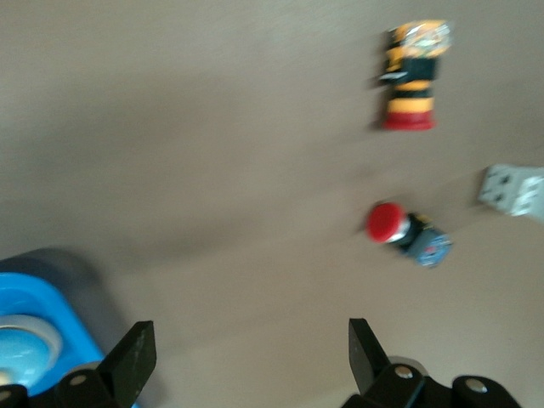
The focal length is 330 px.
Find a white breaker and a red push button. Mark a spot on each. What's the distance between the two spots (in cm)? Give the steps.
White breaker: pixel (513, 188), depth: about 29.4 cm
Red push button: pixel (408, 234), depth: about 29.8 cm
Difference across the image: about 10.4 cm
Depth difference = 29.8 - 29.4 = 0.4 cm
Total distance = sqrt(difference across the image^2 + depth difference^2) = sqrt(10.4^2 + 0.4^2) = 10.4 cm
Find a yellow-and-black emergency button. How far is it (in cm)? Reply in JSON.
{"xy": [411, 76], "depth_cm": 24.2}
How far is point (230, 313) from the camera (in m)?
0.326
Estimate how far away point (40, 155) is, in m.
0.238
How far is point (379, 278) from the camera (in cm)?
34.6
